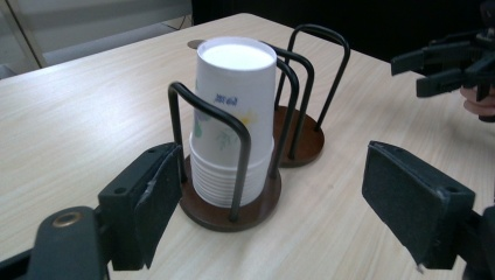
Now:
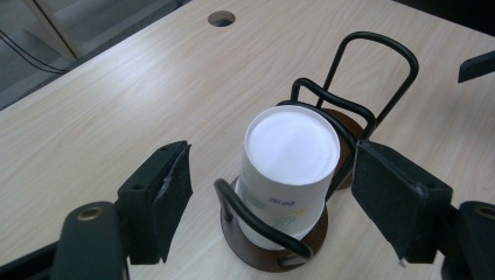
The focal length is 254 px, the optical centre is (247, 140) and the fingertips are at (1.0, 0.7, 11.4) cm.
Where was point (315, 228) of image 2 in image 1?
[268, 181]
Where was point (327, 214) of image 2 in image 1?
[280, 181]
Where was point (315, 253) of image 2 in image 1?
[268, 216]
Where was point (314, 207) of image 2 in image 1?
[260, 121]
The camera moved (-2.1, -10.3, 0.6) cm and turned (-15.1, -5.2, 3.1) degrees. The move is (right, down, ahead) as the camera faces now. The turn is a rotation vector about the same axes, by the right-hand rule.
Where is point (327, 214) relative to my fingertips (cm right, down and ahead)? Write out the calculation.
In image 1: (280, 181)
Lens distortion: small
Corrected for the turn = (280, 181) rotated by (15.1, 5.2, -3.1) degrees = (304, 111)
Disparity in y = 111 - 214 = -103 px
Pixels from centre = 111 - 140 = -29 px
Depth = (focal length × move down - pixels from centre × move ahead) / disparity = (254 × (-10.3) - (-29) × 0.6) / (-103) = (-2616.2 - (-17.4)) / (-103) = -2598.8 / (-103) = 25.2 cm
Right of the camera = (x - centre x) × depth / focal length = (327 - 247) × 25.2 / 254 = 7.9 cm
Down from the camera = (y - centre y) × depth / focal length = (214 - 140) × 25.2 / 254 = 7.3 cm
Offset = (right, down, depth) - fingertips = (7.9, 7.3, 25.2) - (1.0, 0.7, 11.4) = (6.9, 6.6, 13.8) cm
If I closed now, would that point be between the fingertips? no
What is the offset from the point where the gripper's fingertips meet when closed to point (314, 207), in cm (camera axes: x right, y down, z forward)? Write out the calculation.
In image 1: (260, 121)
Lens distortion: small
Corrected for the turn = (260, 121) rotated by (15.1, 5.2, -3.1) degrees = (282, 49)
Disparity in y = 49 - 207 = -158 px
Pixels from centre = 49 - 140 = -91 px
Depth = (focal length × move down - pixels from centre × move ahead) / disparity = (254 × (-10.3) - (-91) × 0.6) / (-158) = (-2616.2 - (-54.6)) / (-158) = -2561.6 / (-158) = 16.2 cm
Right of the camera = (x - centre x) × depth / focal length = (314 - 247) × 16.2 / 254 = 4.3 cm
Down from the camera = (y - centre y) × depth / focal length = (207 - 140) × 16.2 / 254 = 4.3 cm
Offset = (right, down, depth) - fingertips = (4.3, 4.3, 16.2) - (1.0, 0.7, 11.4) = (3.3, 3.6, 4.8) cm
If I closed now, would that point be between the fingertips? no
